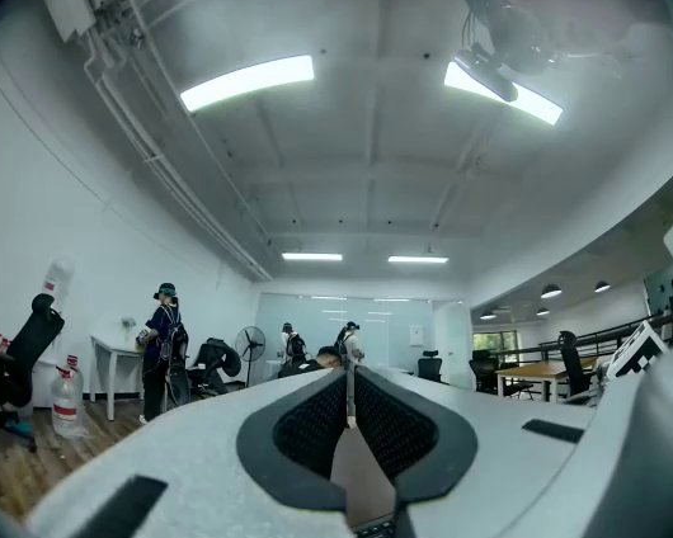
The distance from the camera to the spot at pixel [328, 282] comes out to 15.6 feet.
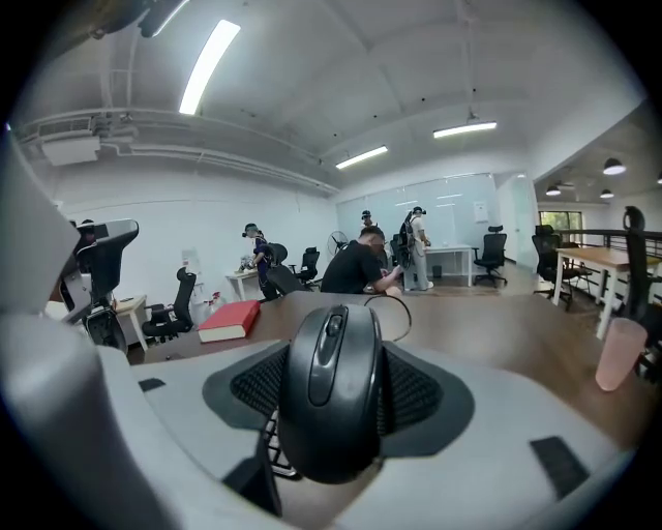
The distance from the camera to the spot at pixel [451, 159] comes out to 8.9 feet.
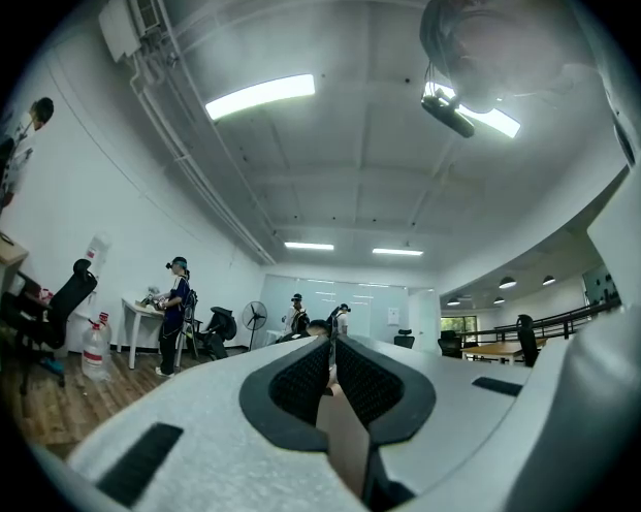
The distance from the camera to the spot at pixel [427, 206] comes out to 9.9 feet.
